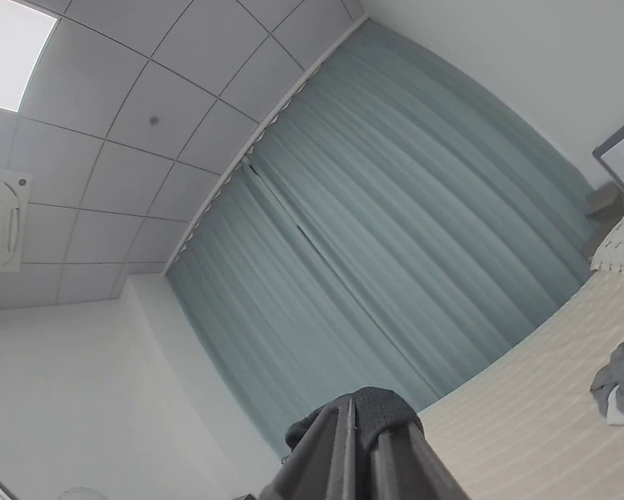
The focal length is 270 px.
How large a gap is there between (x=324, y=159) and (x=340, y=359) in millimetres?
1526

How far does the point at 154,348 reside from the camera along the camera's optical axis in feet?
7.96

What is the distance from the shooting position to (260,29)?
1.64 meters

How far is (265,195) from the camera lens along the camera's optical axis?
7.724 feet

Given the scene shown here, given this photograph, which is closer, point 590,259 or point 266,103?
point 590,259

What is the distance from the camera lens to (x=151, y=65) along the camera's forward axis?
4.686ft

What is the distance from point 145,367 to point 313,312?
1913mm

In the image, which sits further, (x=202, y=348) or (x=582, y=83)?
(x=202, y=348)

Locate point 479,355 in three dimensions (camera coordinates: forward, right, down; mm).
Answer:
(1473, 1057, 680)

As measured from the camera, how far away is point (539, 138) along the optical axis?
4.339ft

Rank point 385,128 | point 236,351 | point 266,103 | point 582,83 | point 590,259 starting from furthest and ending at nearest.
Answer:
point 236,351 > point 266,103 > point 385,128 > point 590,259 > point 582,83

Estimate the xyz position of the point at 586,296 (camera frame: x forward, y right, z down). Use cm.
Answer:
(86.8, 125.6, 21.3)

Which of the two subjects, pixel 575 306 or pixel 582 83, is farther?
pixel 575 306

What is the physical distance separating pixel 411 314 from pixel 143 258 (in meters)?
2.66

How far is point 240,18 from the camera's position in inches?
58.92

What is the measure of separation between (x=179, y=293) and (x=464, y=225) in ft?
9.45

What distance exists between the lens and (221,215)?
2625mm

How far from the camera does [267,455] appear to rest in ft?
7.25

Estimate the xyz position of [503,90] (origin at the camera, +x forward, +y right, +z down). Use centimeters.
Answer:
(132.1, 117.5, -103.1)

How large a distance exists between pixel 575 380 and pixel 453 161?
1.46m

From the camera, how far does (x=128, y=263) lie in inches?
102.44

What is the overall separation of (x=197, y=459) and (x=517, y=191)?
3369 mm

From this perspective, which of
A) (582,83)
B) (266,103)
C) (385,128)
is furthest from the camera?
(266,103)
